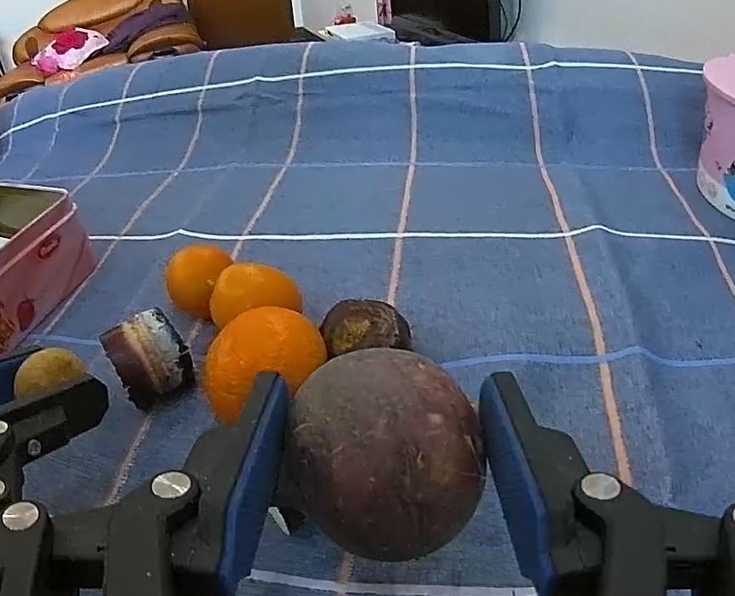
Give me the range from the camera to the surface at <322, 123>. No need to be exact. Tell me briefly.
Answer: That's 38 centimetres.
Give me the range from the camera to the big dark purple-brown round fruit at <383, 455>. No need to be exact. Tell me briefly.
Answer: That's 10 centimetres.
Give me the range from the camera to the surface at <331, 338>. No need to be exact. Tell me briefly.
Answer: That's 19 centimetres.
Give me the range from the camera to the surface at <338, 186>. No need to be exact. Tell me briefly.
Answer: That's 33 centimetres.
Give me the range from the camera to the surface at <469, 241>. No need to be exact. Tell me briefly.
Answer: That's 27 centimetres.
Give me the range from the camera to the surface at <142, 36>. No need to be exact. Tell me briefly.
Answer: That's 293 centimetres.
